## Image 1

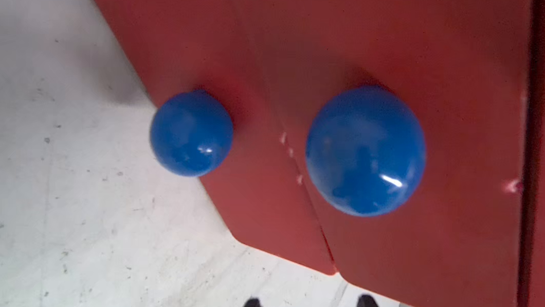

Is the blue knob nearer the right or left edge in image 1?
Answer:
Right.
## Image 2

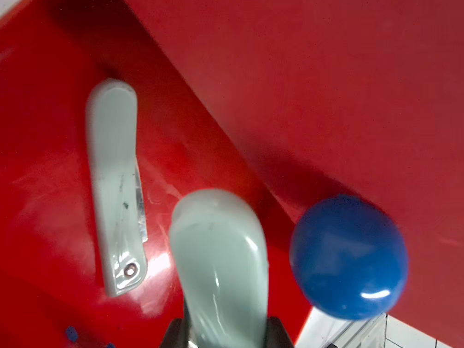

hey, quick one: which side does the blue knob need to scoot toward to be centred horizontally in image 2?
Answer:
Left.
